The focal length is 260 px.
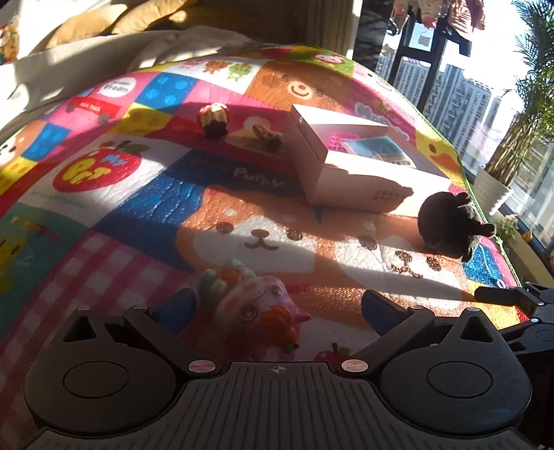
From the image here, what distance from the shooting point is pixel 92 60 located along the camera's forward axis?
2.337ft

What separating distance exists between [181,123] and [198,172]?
0.175m

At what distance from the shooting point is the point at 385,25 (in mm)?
858

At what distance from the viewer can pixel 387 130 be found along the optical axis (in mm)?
432

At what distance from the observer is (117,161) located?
0.911 feet

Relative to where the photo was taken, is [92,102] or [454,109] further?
[454,109]

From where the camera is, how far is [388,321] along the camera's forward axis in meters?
0.104

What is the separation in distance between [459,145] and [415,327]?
113.97 inches

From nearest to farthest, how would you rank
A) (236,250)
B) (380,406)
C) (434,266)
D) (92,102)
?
1. (380,406)
2. (236,250)
3. (434,266)
4. (92,102)

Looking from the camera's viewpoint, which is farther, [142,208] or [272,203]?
[272,203]

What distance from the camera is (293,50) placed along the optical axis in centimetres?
64.0

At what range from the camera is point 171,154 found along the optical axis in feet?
1.052

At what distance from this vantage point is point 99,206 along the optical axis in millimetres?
212

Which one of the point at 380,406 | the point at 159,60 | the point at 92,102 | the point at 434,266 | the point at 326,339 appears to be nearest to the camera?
the point at 380,406

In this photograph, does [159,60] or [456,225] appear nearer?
[456,225]

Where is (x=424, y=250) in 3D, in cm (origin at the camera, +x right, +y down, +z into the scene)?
(17.3, 2.5, 27.1)

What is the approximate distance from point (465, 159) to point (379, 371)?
9.443ft

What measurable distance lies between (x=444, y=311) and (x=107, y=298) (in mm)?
284

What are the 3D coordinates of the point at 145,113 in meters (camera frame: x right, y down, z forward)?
(-0.244, -0.214, 0.399)

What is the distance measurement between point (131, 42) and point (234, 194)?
3.296 feet

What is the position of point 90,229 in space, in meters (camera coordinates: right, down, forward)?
(-0.166, 0.001, 0.186)

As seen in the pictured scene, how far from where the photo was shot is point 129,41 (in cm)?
71.5

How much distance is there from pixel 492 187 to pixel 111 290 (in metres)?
1.943
